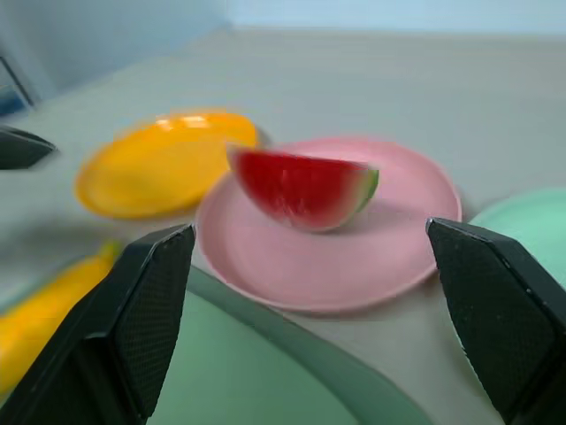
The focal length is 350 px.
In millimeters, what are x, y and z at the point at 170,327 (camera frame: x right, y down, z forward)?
(-25, 26, 80)

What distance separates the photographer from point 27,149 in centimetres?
22.0

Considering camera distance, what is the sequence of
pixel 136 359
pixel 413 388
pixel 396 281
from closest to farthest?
pixel 136 359 → pixel 413 388 → pixel 396 281

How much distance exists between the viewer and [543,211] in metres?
0.228

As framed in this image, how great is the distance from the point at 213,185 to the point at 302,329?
15.4cm

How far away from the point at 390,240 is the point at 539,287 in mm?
184

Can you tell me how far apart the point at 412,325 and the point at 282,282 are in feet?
0.272

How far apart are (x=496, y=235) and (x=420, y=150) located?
259mm

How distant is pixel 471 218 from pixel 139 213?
266 mm

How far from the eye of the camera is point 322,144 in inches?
13.26

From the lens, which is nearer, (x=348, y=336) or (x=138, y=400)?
(x=138, y=400)

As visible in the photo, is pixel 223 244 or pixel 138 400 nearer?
pixel 138 400

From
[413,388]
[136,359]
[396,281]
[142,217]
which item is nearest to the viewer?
[136,359]

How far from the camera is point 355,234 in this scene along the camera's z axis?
0.256 meters

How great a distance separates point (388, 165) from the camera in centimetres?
30.4

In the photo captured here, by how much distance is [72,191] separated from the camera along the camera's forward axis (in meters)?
0.376

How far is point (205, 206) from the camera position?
28.8 centimetres

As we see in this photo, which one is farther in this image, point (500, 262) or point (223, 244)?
point (223, 244)

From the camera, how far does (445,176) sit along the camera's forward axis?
0.883 ft

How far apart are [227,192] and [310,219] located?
0.090 metres

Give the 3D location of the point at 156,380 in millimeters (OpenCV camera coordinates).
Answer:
(-25, 35, 72)

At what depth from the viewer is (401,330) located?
0.194 m

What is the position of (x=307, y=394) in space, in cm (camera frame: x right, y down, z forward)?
(1.5, 9.3, 17.6)
